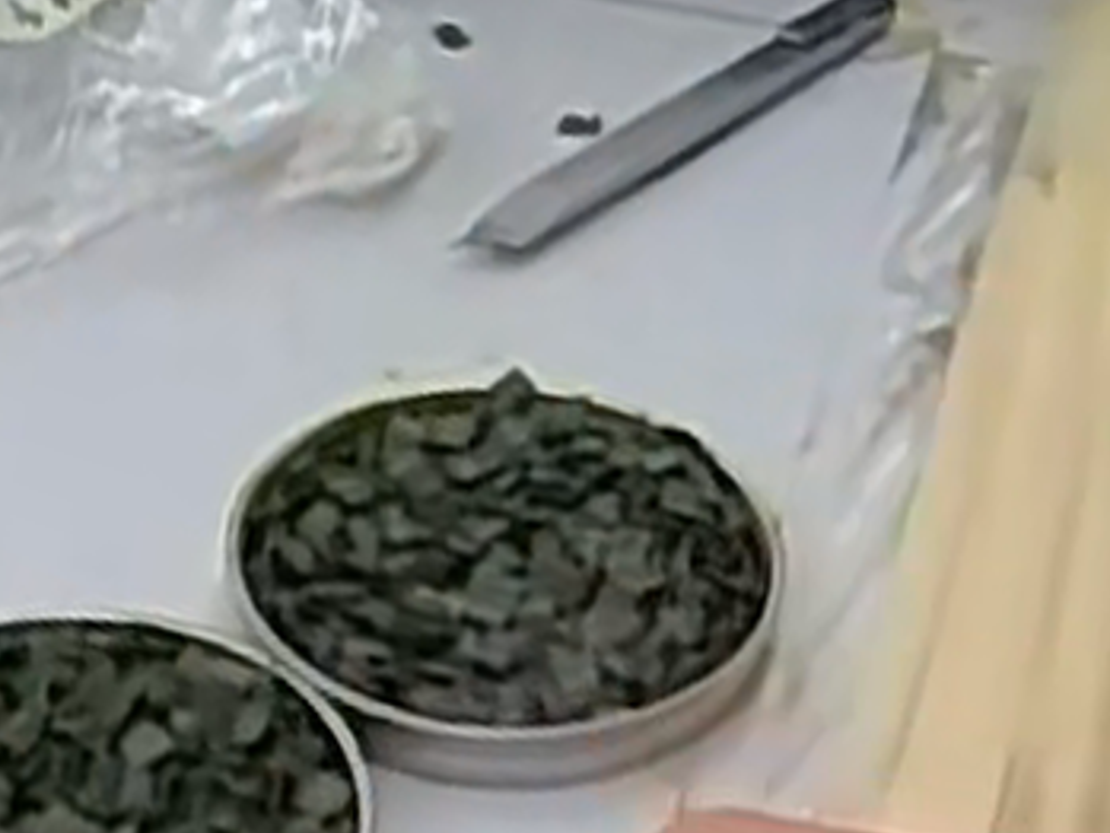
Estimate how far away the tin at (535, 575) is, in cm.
37.1
